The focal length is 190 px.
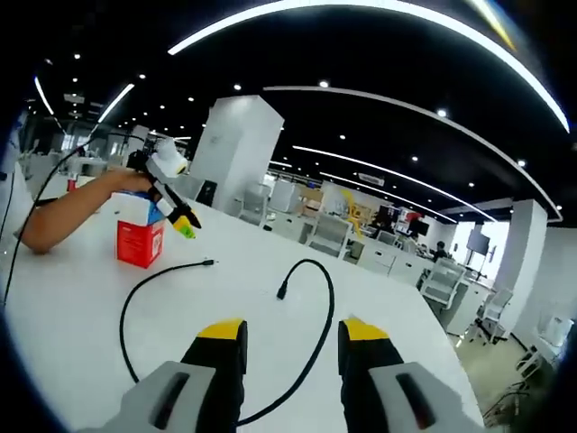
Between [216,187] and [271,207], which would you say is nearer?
[271,207]

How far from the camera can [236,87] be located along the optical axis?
2.65m

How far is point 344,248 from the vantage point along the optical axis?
2180 millimetres

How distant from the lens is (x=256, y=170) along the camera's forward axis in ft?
10.50

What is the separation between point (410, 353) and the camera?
0.28 metres

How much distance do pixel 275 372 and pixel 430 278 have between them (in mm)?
2338

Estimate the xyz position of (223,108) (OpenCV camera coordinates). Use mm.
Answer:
(-1221, -2146, 2802)

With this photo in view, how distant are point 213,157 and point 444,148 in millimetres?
4187

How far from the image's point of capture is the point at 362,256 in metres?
2.15

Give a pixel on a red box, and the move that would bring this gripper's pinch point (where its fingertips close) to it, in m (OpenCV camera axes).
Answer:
(140, 244), offset (-0.310, -0.021, 0.163)

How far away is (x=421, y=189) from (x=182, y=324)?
6343mm

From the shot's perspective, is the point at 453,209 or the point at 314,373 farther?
the point at 453,209

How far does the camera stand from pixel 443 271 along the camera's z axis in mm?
1667

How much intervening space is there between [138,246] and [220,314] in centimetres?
21.6

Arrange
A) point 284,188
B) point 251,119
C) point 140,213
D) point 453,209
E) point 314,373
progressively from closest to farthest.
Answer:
point 314,373 → point 140,213 → point 284,188 → point 251,119 → point 453,209

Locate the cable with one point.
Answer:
[331, 308]

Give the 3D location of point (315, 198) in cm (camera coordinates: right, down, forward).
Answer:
(42.5, -48.1, 317.2)

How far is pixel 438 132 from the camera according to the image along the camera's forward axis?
215.3 cm

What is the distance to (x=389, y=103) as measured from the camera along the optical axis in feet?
7.03
